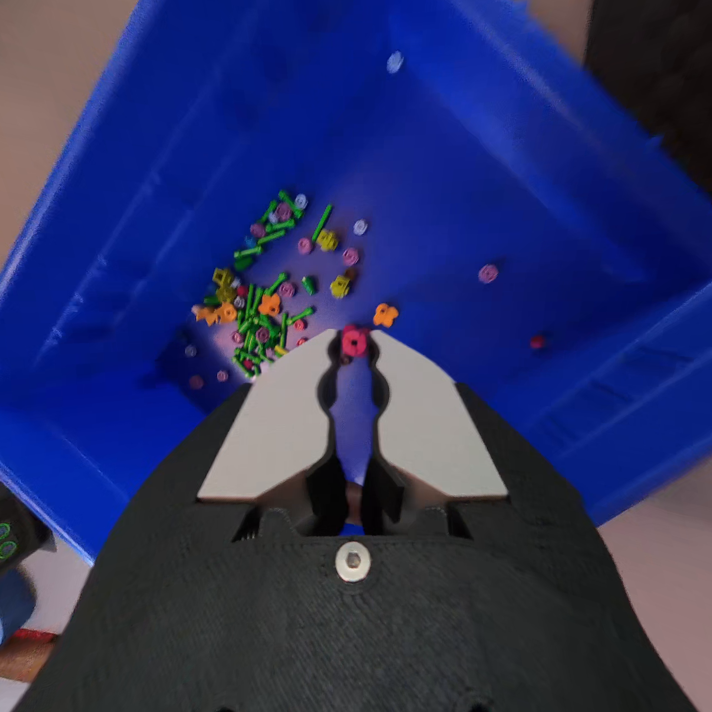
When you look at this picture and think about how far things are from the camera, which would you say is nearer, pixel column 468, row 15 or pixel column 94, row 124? Pixel column 94, row 124
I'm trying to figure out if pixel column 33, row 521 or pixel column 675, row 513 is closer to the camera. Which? Pixel column 675, row 513
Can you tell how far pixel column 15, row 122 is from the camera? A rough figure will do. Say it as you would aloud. Twenty-one centimetres
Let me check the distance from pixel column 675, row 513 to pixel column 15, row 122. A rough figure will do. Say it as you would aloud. Fifty-two centimetres
